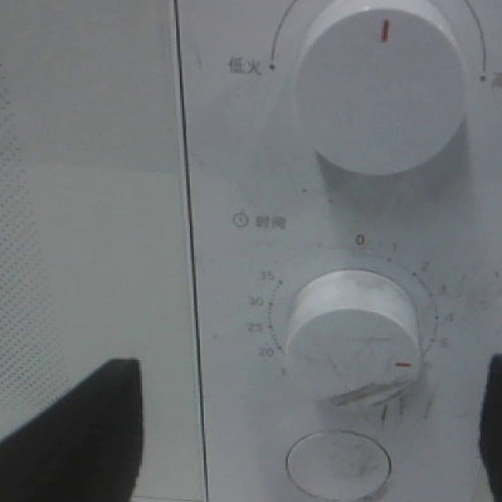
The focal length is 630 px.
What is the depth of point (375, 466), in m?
0.217
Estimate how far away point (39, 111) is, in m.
0.158
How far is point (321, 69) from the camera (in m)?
0.130
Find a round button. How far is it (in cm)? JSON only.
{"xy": [339, 468], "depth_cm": 21.8}
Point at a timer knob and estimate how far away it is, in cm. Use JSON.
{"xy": [354, 332], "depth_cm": 16.6}
